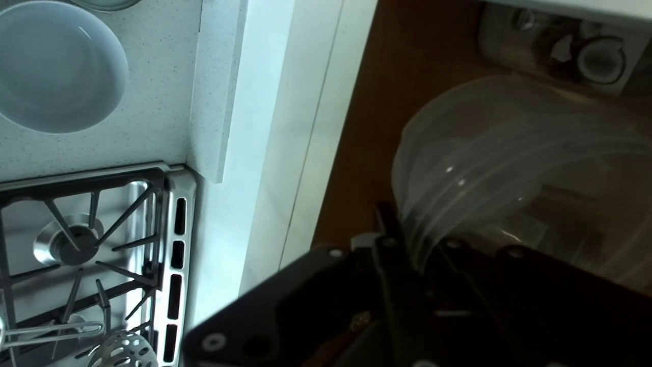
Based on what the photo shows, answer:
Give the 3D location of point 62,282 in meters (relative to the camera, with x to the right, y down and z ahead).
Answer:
(-0.504, 0.185, 0.708)

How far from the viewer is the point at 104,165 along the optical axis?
675 mm

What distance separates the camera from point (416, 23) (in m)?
0.211

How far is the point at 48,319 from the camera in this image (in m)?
0.702

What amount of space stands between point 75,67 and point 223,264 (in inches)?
18.84

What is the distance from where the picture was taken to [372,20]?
0.585ft

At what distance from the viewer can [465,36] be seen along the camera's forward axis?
266 mm

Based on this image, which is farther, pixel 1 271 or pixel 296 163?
pixel 1 271

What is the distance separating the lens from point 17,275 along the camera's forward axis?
62.1 centimetres

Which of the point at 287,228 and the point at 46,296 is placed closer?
the point at 287,228

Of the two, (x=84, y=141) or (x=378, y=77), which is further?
(x=84, y=141)

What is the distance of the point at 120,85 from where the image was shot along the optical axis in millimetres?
583

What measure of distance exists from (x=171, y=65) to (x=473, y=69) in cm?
58.6

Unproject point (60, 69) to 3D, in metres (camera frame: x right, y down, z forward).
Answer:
(-0.397, -0.172, 0.555)

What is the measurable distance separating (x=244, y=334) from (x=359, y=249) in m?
0.055

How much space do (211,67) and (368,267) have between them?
2.221 ft

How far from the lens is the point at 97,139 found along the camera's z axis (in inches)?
25.41

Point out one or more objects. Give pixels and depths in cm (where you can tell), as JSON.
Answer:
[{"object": "carton", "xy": [595, 61], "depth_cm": 23.4}, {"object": "clear bowl", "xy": [479, 162]}]
